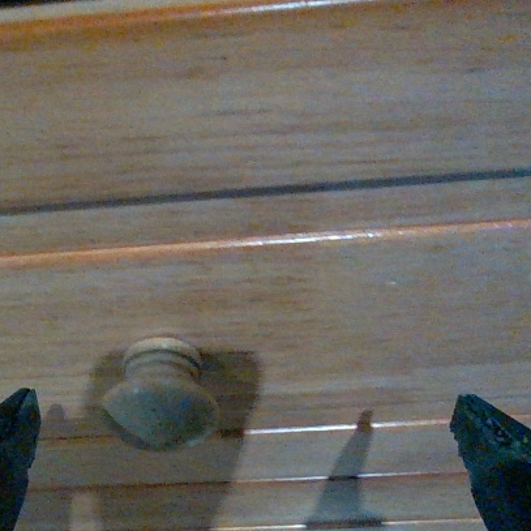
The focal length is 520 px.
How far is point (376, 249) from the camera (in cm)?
9.4
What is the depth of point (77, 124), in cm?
7.6
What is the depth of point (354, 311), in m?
0.104
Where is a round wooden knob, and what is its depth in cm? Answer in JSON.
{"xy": [159, 409], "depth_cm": 10.1}
